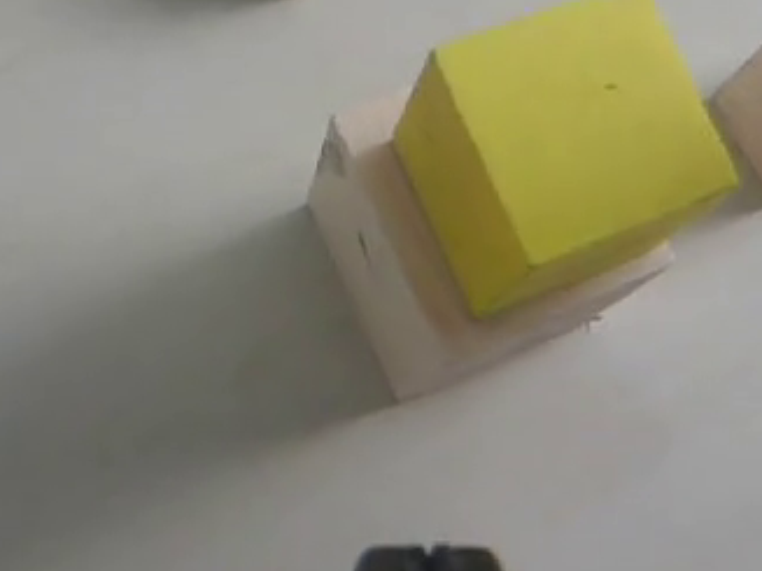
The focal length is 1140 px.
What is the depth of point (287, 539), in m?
0.379
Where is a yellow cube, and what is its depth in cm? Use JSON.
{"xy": [558, 145], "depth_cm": 27.7}
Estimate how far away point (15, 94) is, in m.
0.397
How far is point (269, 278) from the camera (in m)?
0.398
